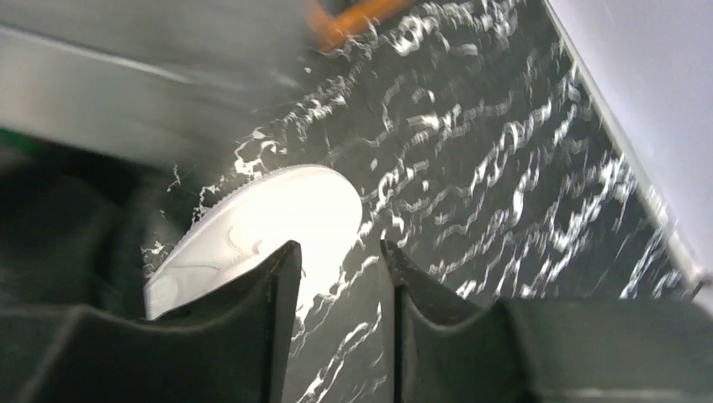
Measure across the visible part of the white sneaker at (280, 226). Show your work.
True size ≈ 14.9 cm
Opposite edges: (166, 257), (360, 205)
Apparent size = √((360 − 166)² + (257 − 205)²) = 201 px
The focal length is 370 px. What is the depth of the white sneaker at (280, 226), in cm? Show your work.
Depth = focal length × true size ÷ apparent size = 370 × 14.9 ÷ 201 = 27.4 cm
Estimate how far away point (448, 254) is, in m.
0.379
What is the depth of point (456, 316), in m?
0.071
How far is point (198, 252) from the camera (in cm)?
25.0
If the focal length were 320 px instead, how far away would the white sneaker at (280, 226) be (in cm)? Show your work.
Depth = focal length × true size ÷ apparent size = 320 × 14.9 ÷ 201 = 23.7 cm
